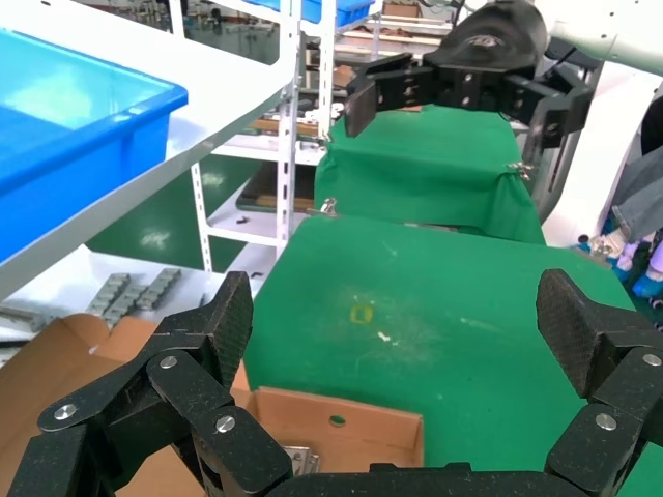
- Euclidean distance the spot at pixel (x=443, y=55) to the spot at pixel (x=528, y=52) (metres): 0.06
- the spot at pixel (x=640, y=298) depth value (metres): 2.06
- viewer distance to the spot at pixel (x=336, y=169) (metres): 1.33
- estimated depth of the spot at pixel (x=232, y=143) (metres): 1.54
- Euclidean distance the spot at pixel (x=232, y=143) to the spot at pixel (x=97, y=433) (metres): 1.52
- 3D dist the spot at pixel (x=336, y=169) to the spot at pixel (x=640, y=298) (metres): 1.71
